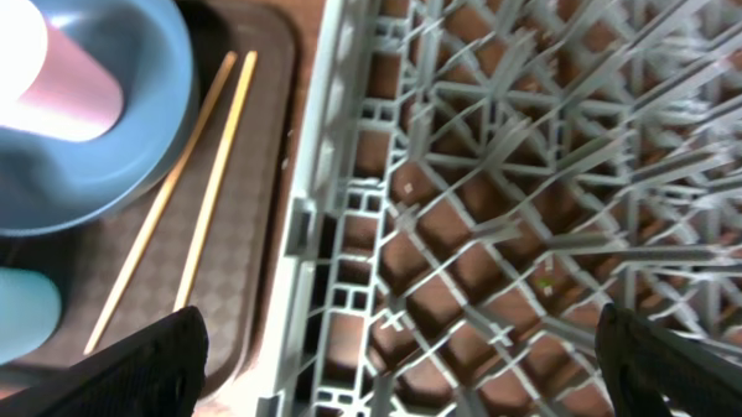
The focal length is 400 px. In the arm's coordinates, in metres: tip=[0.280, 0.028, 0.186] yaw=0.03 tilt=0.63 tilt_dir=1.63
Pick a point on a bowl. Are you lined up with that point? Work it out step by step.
Bowl: pixel (69, 181)
Where the gripper would land if lowered straight down: (399, 296)
Error right in the picture ~ -0.249 m
Error up in the picture ~ 0.082 m
Picture right, in the arm's axes = (cos(yaw), sin(yaw)) = (cos(0.03), sin(0.03)) = (1.000, 0.030)
Picture up, in the arm's axes = (-sin(yaw), cos(yaw)) = (-0.030, 1.000)
Move = error right * picture right + error up * picture up = -0.249 * (1.000, 0.030) + 0.082 * (-0.030, 1.000) = (-0.251, 0.075) m
Goal = tip + move = (0.280, 0.028) + (-0.251, 0.075) = (0.029, 0.103) m
Distance to move = sqrt((-0.251)**2 + 0.075**2) = 0.262 m
Lined up (within 0.02 m)? 0.262 >= 0.02, so no
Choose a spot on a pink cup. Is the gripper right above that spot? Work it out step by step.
Pink cup: pixel (62, 97)
Where the gripper would land if lowered straight down: (399, 296)
Error right in the picture ~ -0.210 m
Error up in the picture ~ 0.122 m
Picture right, in the arm's axes = (cos(yaw), sin(yaw)) = (cos(0.03), sin(0.03)) = (1.000, 0.030)
Picture up, in the arm's axes = (-sin(yaw), cos(yaw)) = (-0.030, 1.000)
Move = error right * picture right + error up * picture up = -0.210 * (1.000, 0.030) + 0.122 * (-0.030, 1.000) = (-0.214, 0.116) m
Goal = tip + move = (0.280, 0.028) + (-0.214, 0.116) = (0.066, 0.144) m
Distance to move = sqrt((-0.214)**2 + 0.116**2) = 0.243 m
Lined up (within 0.02 m)? 0.243 >= 0.02, so no
